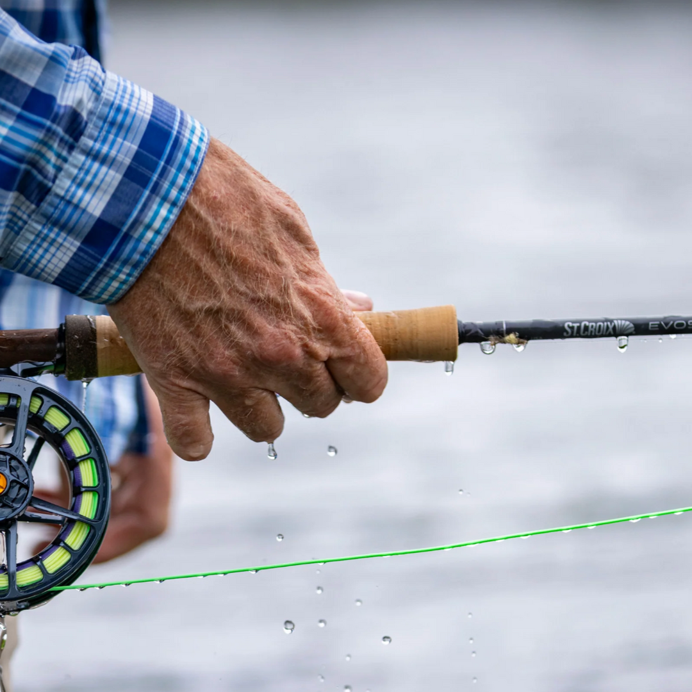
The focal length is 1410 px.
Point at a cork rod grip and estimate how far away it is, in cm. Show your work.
Position in the image: (386, 330)
Edges: (65, 349), (455, 330)
Size in pixels = √((455 − 65)² + (349 − 330)²) = 390 px
Actual size ≈ 18.6 cm
Distance = focal length × actual size ÷ size in pixels = 1410 × 18.6 ÷ 390 = 67.2 cm
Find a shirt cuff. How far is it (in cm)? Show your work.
Position in the image: (113, 195)
Edges: (57, 284), (169, 103)
Size in pixels = √((169 − 57)² + (284 − 103)²) = 213 px
Actual size ≈ 9.1 cm
Distance = focal length × actual size ÷ size in pixels = 1410 × 9.1 ÷ 213 = 60.2 cm
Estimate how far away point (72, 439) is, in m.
0.634
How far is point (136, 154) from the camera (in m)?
0.603
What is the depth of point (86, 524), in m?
0.629
